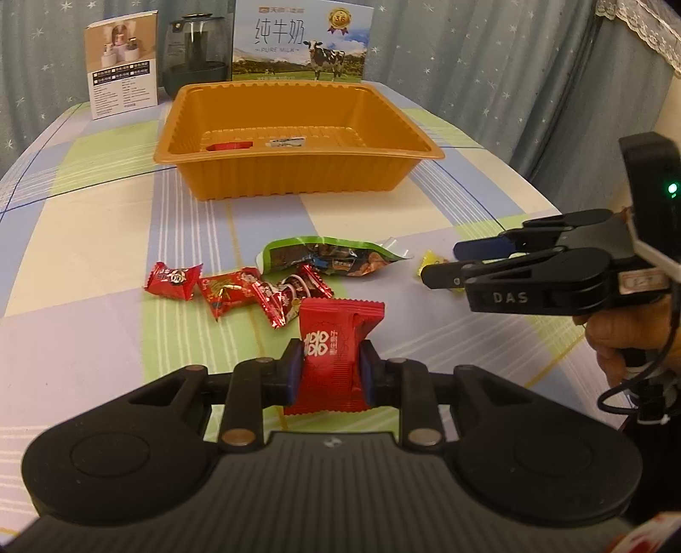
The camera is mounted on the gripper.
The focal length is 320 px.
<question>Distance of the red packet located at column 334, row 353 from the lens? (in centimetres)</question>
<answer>14.3 centimeters</answer>
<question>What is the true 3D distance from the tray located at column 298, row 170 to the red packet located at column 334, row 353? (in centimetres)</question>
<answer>19.0 centimeters</answer>
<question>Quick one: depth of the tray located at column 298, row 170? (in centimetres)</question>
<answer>27.9 centimeters</answer>
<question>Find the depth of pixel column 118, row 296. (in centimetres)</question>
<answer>19.7 centimeters</answer>
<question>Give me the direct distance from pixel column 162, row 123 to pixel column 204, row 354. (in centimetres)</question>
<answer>39.7 centimeters</answer>
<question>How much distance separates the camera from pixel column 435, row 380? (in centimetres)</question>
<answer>9.3 centimeters</answer>
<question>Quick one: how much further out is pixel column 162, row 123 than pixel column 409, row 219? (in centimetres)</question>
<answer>8.9 centimeters</answer>
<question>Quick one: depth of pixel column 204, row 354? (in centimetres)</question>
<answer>18.2 centimeters</answer>
